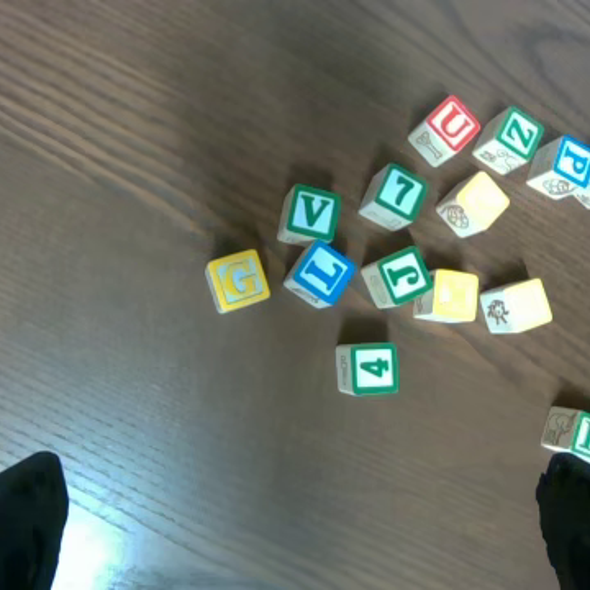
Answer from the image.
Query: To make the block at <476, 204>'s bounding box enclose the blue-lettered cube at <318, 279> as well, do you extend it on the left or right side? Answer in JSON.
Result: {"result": "left"}
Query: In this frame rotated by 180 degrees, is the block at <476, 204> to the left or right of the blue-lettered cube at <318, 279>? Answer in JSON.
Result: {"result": "left"}
